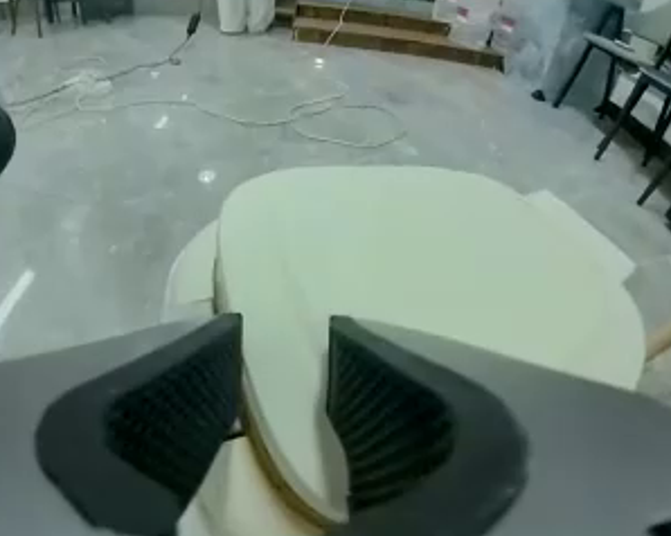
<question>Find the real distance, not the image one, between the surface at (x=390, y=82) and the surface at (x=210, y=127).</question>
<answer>about 3.2 ft</answer>
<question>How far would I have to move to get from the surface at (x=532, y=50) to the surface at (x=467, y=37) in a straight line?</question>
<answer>about 1.6 ft</answer>
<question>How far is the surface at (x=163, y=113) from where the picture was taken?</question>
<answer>about 3.3 ft</answer>
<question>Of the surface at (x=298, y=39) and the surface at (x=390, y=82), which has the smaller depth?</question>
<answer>the surface at (x=390, y=82)</answer>
